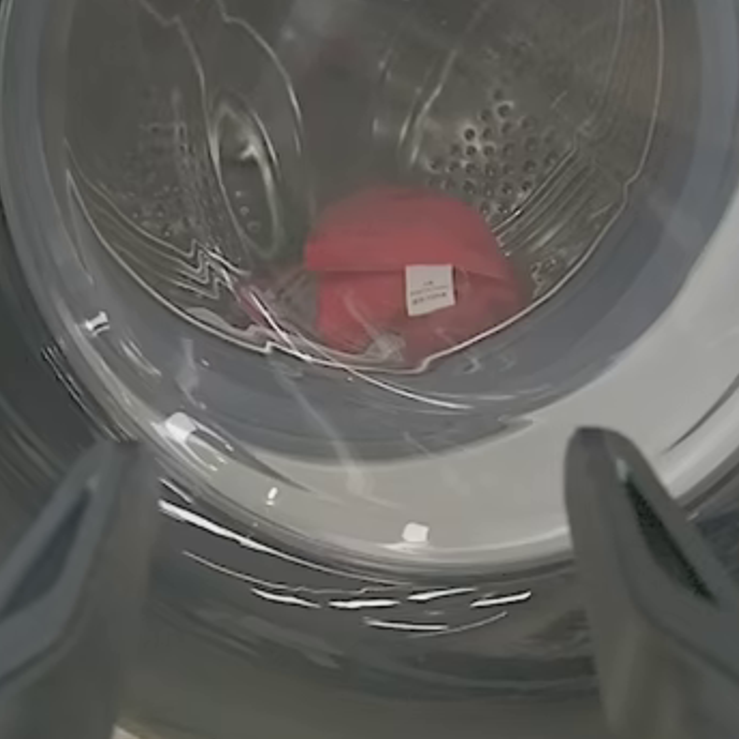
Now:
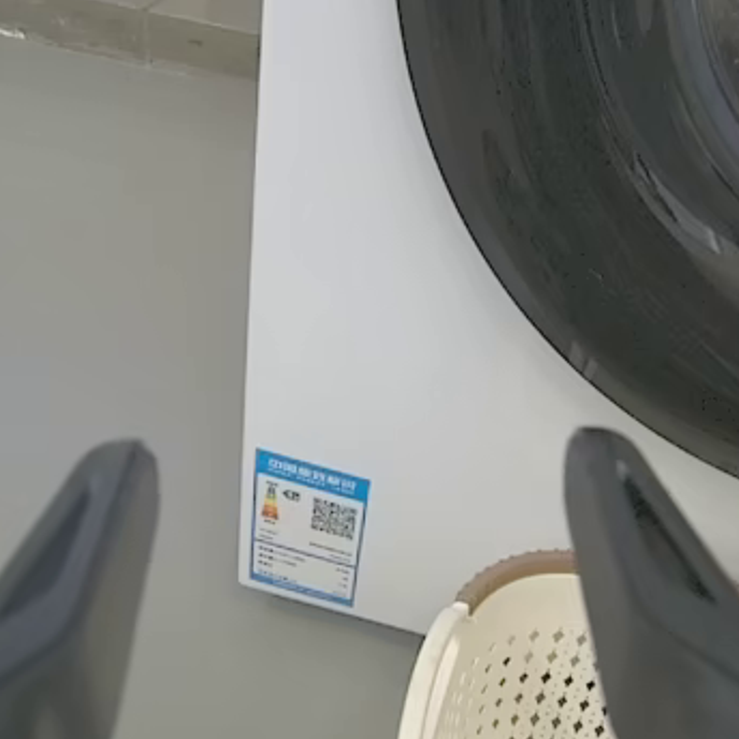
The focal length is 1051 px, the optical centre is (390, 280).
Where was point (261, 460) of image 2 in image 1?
out of view
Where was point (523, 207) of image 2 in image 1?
out of view
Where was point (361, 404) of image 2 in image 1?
out of view
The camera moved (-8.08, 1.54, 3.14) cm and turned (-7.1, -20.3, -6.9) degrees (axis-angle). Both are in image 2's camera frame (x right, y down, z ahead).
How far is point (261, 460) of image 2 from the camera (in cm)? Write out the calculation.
Same point in image 1: out of view, so can't triangulate
Depth ~ 53.8 cm
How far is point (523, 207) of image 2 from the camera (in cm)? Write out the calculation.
Same point in image 1: out of view, so can't triangulate
Depth ~ 39.8 cm
